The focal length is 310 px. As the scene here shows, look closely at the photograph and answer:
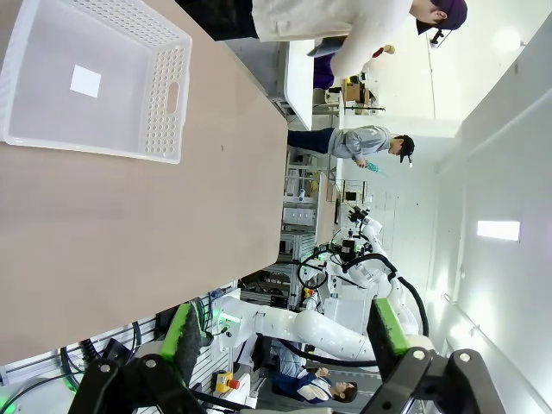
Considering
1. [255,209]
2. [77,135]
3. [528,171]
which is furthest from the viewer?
[528,171]

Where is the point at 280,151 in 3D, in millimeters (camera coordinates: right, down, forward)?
(19, -233, 1199)

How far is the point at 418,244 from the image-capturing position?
15.109 feet

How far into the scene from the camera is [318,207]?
260.3 cm

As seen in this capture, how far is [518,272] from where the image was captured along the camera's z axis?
2008mm

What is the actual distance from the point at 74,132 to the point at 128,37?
0.18 meters

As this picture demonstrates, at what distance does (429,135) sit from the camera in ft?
12.68

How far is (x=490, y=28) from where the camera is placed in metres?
2.93

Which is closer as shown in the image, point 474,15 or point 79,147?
point 79,147

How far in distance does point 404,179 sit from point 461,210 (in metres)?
1.28

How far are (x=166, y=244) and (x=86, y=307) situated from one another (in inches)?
8.24

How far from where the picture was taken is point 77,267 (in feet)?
1.18

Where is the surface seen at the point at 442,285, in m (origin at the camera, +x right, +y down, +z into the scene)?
(2.365, 1.043, 3.907)

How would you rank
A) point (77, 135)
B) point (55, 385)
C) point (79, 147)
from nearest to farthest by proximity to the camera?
point (79, 147)
point (77, 135)
point (55, 385)

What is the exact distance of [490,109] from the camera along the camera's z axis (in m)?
2.68

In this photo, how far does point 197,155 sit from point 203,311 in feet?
1.86

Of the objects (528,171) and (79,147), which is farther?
(528,171)

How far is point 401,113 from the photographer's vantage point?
157.25 inches

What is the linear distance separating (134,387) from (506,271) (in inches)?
120.40

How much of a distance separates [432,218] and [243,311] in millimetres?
4325

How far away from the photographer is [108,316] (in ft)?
1.36

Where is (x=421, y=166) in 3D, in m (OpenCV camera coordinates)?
(2.318, -0.722, 4.577)

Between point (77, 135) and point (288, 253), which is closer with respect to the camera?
point (77, 135)
